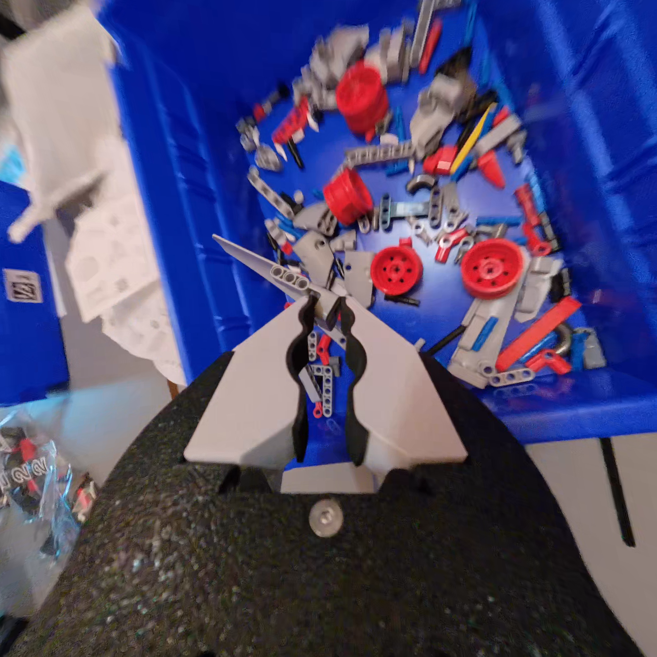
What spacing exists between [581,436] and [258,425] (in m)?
0.142

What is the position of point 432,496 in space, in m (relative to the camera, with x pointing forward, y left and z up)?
(0.057, -0.022, -0.035)

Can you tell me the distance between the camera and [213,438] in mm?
68

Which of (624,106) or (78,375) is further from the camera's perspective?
(78,375)

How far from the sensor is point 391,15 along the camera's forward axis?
18.7cm

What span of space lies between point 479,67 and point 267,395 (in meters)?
0.230

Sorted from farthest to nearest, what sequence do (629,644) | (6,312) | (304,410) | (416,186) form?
1. (6,312)
2. (416,186)
3. (304,410)
4. (629,644)

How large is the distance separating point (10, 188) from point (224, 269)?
0.417 meters

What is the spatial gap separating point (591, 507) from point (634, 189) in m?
0.172

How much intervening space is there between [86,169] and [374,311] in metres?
0.337

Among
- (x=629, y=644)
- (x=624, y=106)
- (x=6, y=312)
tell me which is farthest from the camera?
(x=6, y=312)

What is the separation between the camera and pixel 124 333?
0.253m

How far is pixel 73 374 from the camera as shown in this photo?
0.373 meters

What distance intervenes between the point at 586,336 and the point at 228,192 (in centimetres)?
24.4

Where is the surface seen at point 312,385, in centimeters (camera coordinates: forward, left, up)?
(21.6, 1.2, -4.5)

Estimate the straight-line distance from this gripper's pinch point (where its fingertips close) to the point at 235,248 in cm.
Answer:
6.3

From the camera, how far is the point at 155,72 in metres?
0.178

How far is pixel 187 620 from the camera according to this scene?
3.9cm

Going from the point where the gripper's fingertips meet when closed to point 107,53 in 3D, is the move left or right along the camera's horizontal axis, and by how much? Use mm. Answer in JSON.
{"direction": "left", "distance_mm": 192}

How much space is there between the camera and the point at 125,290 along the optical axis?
22.3cm

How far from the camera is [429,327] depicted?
190mm

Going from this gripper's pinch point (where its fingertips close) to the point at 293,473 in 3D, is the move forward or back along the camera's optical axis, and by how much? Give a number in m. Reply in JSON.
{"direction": "forward", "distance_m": 0.090}

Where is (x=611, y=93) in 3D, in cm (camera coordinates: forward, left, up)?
(10.0, -10.3, 8.6)

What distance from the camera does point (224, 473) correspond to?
6.1 centimetres

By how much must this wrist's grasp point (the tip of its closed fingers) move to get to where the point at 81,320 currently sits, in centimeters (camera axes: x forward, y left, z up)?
(20.8, 32.3, -0.4)

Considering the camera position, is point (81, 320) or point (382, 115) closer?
point (382, 115)
